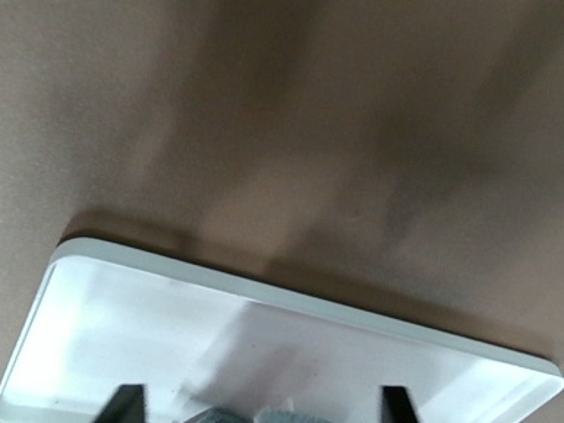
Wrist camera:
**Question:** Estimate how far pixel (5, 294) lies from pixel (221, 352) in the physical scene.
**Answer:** Around 0.083 m.

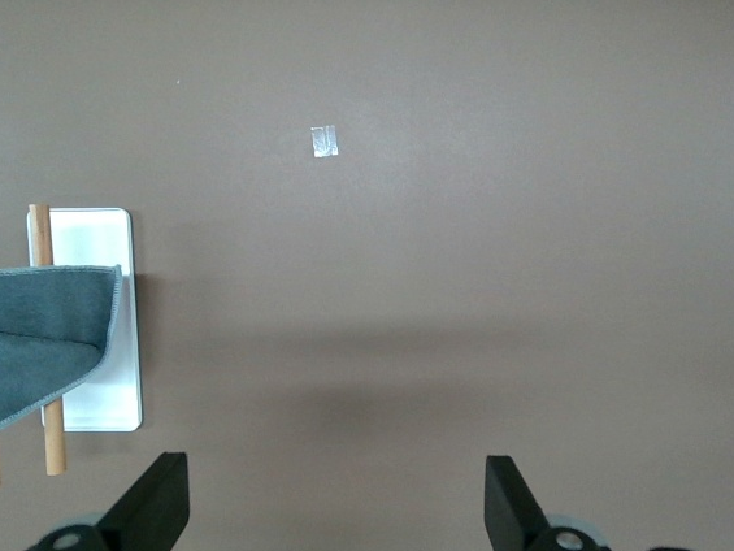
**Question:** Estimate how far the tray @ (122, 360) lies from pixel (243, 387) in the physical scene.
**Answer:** Around 0.134 m.

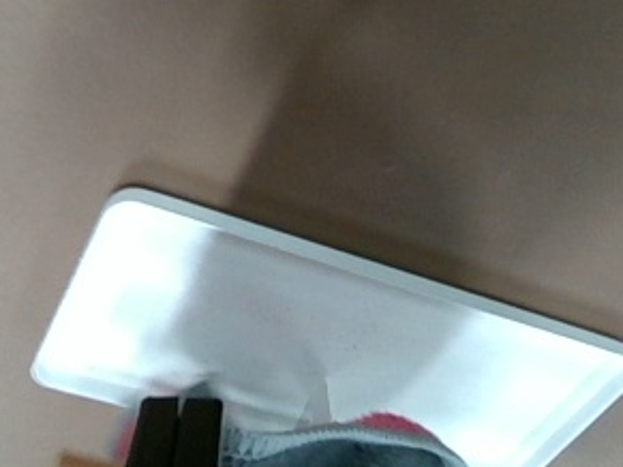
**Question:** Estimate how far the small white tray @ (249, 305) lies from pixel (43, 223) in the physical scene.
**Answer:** Around 0.086 m.

